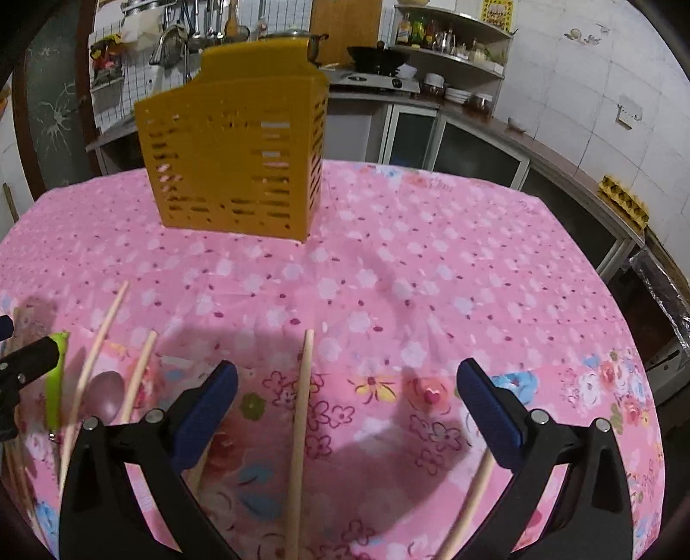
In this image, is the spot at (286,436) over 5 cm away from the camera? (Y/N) Y
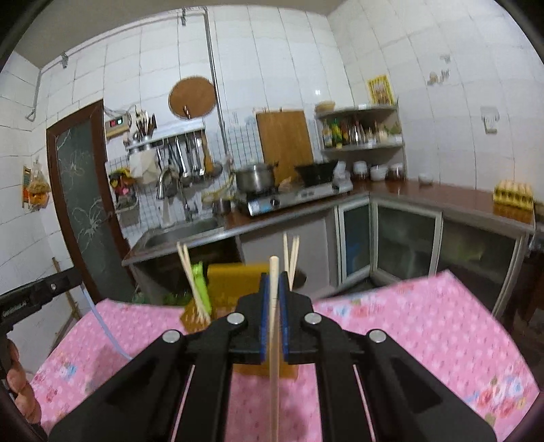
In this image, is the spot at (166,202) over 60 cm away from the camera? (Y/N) Y
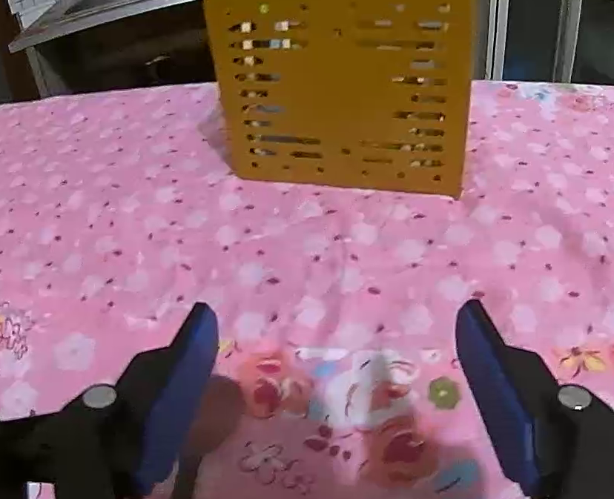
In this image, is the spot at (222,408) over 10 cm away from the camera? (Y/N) Y
